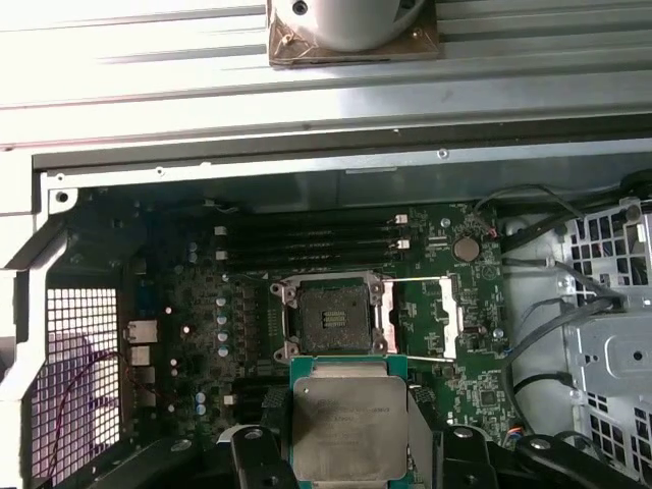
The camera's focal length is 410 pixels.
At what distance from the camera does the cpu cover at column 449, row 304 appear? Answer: 33.3 centimetres
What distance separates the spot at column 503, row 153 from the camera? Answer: 19.3 centimetres
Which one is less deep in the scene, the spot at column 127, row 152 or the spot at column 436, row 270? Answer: the spot at column 127, row 152
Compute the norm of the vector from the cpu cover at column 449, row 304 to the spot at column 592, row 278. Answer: 11.2 centimetres
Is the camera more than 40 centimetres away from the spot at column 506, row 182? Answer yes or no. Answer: no
